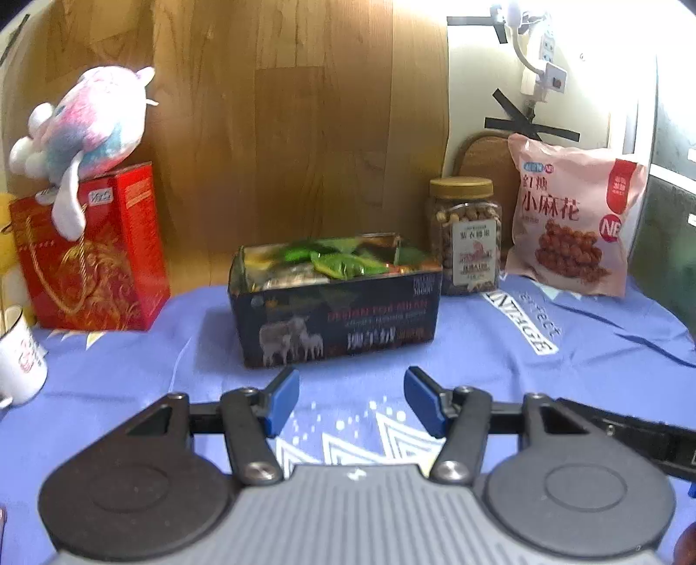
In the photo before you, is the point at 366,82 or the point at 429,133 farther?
the point at 429,133

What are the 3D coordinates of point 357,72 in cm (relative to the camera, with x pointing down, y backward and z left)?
(-28.3, -33.4, -0.1)

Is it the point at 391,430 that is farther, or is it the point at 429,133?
the point at 429,133

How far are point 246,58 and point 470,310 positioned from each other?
1.382 ft

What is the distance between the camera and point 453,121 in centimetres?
40.0

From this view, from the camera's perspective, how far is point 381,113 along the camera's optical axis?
1.209ft

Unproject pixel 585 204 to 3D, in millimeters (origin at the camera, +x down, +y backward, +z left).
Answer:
(-131, -356, -319)

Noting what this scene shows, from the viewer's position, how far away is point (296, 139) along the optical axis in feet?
1.224

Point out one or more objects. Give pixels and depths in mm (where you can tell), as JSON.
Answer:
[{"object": "pink snack bag", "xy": [574, 222], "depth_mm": 371}, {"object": "dark open box", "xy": [335, 322], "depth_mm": 291}, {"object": "wooden board", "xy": [283, 122], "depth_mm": 357}, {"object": "nut jar", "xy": [466, 237], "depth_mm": 384}, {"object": "plush toy", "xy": [83, 131]}, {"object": "red gift box", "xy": [94, 257], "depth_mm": 278}]

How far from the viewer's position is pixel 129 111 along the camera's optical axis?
24.4 cm

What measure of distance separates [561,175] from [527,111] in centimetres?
13.3

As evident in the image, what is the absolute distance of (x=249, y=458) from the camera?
0.204 ft

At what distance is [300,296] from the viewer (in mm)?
271

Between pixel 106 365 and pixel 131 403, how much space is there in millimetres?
76

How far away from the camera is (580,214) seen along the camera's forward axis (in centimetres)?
36.2

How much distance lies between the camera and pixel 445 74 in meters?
0.351

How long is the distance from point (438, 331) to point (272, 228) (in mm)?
261

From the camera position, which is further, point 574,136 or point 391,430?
point 574,136
